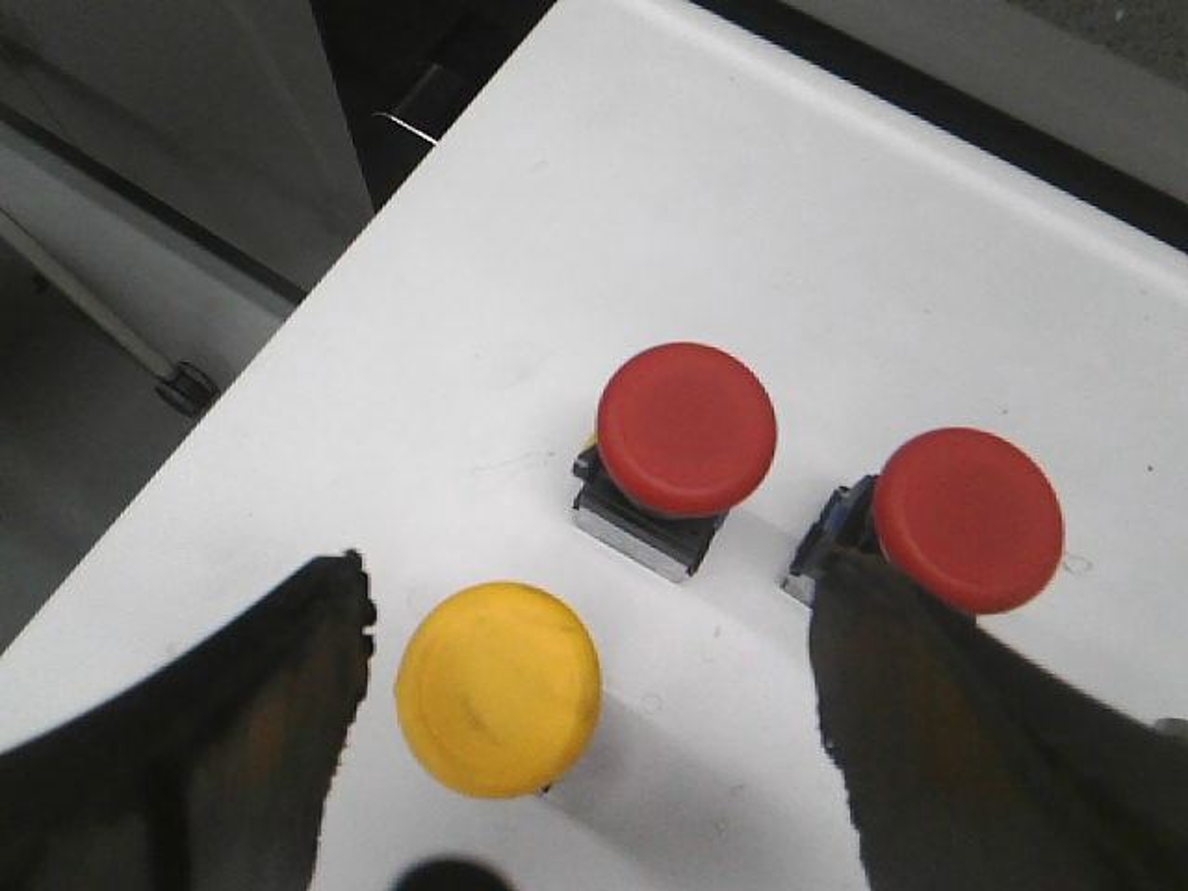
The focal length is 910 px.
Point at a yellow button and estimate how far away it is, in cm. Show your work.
Pixel: (500, 689)
Endpoints: (498, 581), (498, 797)
Size in the image = 797 − 581 = 216 px
True size ≈ 3.8 cm
Depth = focal length × true size / size in the image = 910 × 3.8 / 216 = 16.0 cm
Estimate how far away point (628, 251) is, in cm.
29.0
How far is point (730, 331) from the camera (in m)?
0.282
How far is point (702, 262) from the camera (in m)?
0.291
